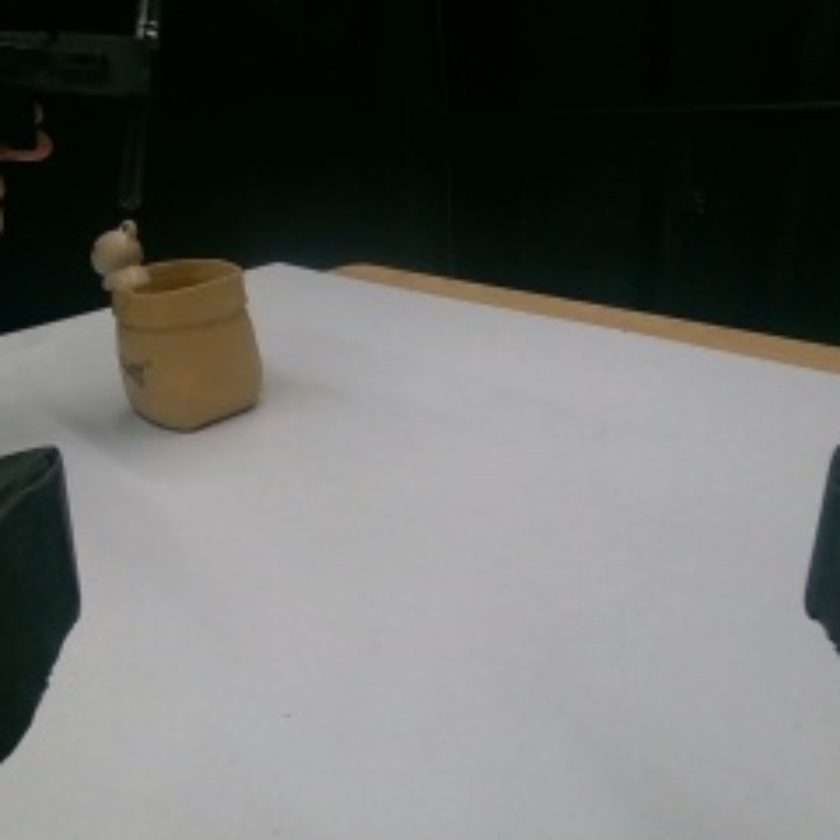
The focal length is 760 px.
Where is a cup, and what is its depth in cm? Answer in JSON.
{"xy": [187, 341], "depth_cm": 38.9}
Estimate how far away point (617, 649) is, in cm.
23.2
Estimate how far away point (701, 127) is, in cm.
111.5
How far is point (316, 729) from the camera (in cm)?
21.3
